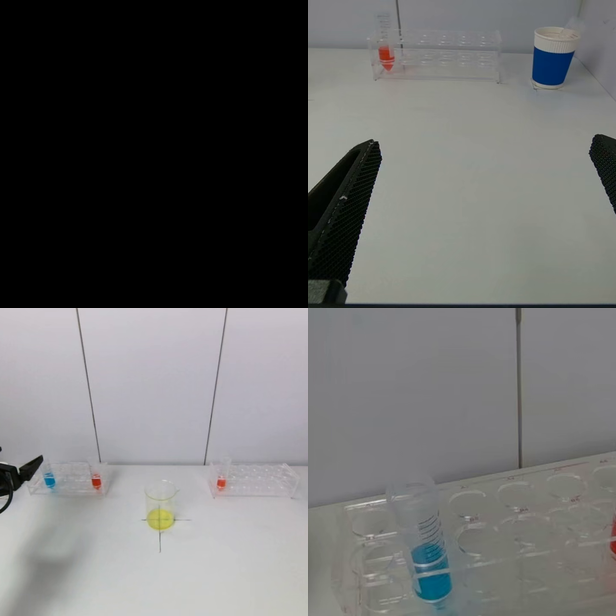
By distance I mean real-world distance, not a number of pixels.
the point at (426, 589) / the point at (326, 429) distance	19.7 centimeters
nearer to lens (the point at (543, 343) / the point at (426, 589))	the point at (426, 589)
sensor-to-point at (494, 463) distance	47.5 centimeters
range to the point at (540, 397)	44.0 centimeters
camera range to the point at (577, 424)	46.8 centimeters
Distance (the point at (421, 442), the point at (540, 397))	12.6 centimeters
